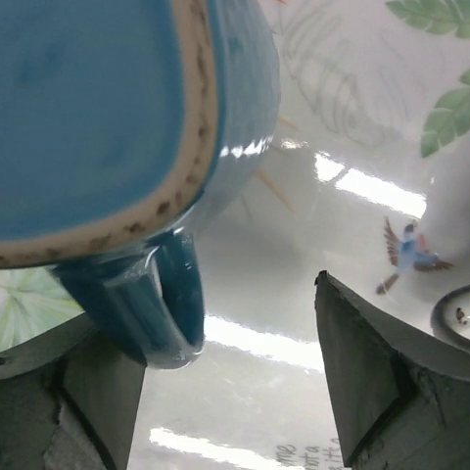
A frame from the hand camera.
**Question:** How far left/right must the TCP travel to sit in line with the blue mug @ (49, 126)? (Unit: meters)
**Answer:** Left: 0.02 m

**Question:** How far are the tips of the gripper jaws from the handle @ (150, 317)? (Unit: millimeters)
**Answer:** 78 mm

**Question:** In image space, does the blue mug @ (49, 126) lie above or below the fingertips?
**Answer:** Above

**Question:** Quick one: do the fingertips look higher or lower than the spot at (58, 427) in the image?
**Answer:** Higher

